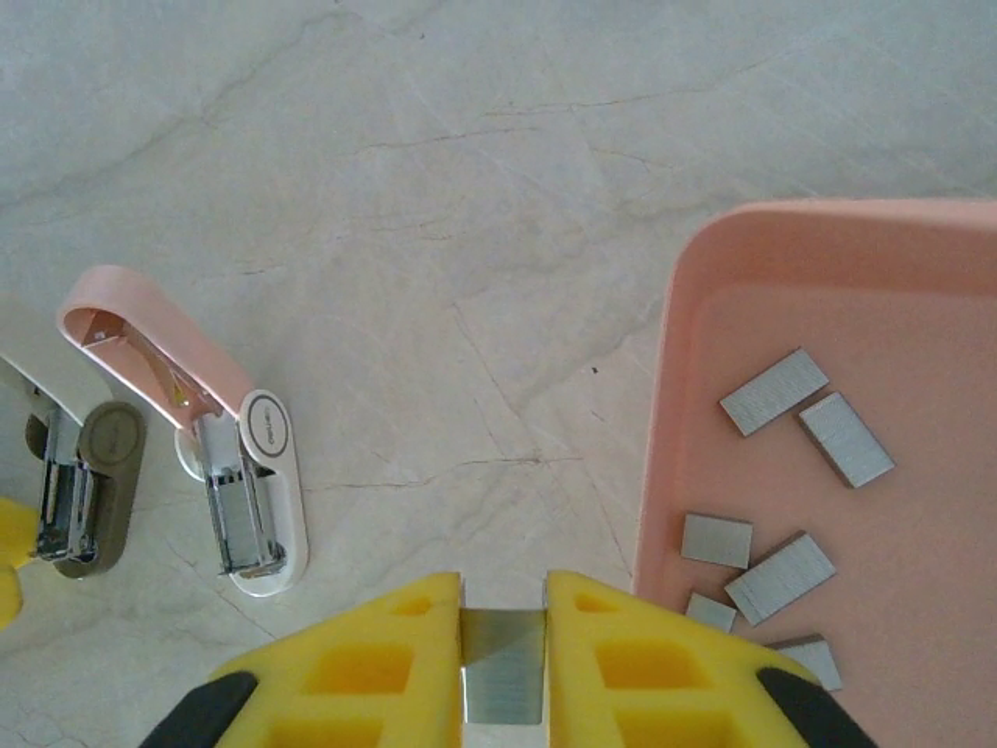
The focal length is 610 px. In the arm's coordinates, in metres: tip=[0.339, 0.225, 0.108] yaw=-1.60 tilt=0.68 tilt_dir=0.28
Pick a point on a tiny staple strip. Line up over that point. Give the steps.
Tiny staple strip: pixel (503, 667)
Spot straight below the gripper: (502, 606)
Gap right in the image ≈ 0.000 m
Gap up in the image ≈ -0.010 m
Image right, in the arm's axes = (cos(yaw), sin(yaw)) = (cos(-1.60), sin(-1.60)) = (-0.029, -1.000)
Image up, in the arm's axes = (-sin(yaw), cos(yaw)) = (1.000, -0.029)
Move = gap right * image right + gap up * image up = 0.000 * (-0.029, -1.000) + (-0.010) * (1.000, -0.029) = (-0.010, 0.000) m
Target = tip + move = (0.339, 0.225) + (-0.010, 0.000) = (0.329, 0.225) m
Distance to move = sqrt((-0.010)^2 + 0.000^2) = 0.010 m
Lined up before the move (within 0.02 m)? 0.010 < 0.02, so yes
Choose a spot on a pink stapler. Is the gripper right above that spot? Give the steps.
Pink stapler: pixel (187, 374)
Spot straight below the gripper: (502, 606)
Gap right in the image ≈ -0.107 m
Gap up in the image ≈ 0.051 m
Image right, in the arm's axes = (cos(yaw), sin(yaw)) = (cos(-1.60), sin(-1.60)) = (-0.029, -1.000)
Image up, in the arm's axes = (-sin(yaw), cos(yaw)) = (1.000, -0.029)
Move = gap right * image right + gap up * image up = -0.107 * (-0.029, -1.000) + 0.051 * (1.000, -0.029) = (0.054, 0.106) m
Target = tip + move = (0.339, 0.225) + (0.054, 0.106) = (0.393, 0.331) m
Distance to move = sqrt(0.054^2 + 0.106^2) = 0.119 m
Lined up (within 0.02 m)? 0.119 >= 0.02, so no
